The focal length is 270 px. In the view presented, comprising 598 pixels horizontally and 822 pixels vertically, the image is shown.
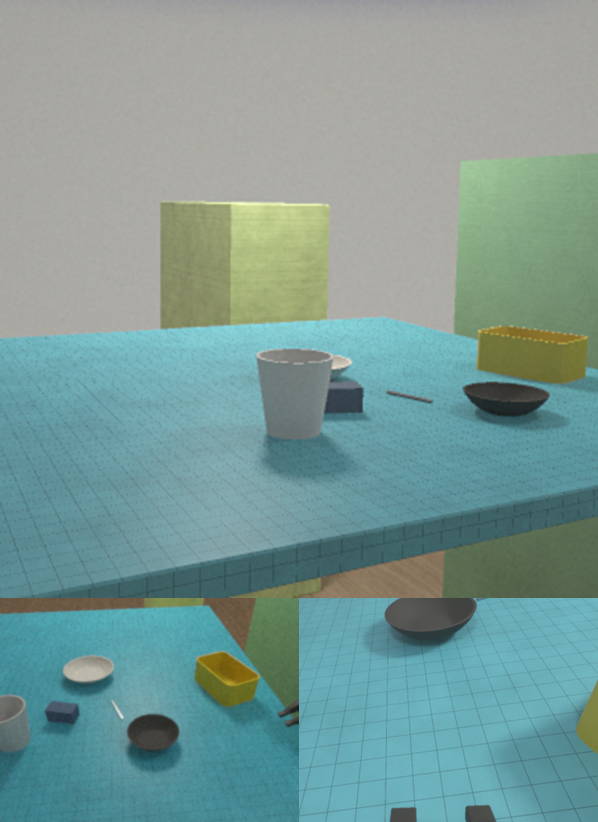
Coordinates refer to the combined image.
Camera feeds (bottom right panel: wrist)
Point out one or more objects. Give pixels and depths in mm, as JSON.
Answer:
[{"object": "bowl", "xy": [431, 613], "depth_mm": 338}]

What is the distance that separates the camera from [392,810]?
107mm

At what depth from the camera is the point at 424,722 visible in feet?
0.699

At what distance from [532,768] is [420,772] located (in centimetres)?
7.4

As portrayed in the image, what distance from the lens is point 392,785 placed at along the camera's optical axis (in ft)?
0.570

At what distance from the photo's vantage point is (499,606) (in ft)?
1.157

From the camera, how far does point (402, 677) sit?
0.258 metres

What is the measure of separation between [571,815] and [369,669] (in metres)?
0.214

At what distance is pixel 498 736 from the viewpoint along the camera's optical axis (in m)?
0.200

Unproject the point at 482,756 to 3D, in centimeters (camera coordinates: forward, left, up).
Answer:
(18.8, -2.3, -3.3)

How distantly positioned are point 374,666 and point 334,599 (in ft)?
0.676

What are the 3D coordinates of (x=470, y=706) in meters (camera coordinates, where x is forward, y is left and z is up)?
(0.225, -0.018, 0.003)

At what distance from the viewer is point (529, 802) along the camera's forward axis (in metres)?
0.163

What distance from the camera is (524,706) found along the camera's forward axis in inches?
8.73
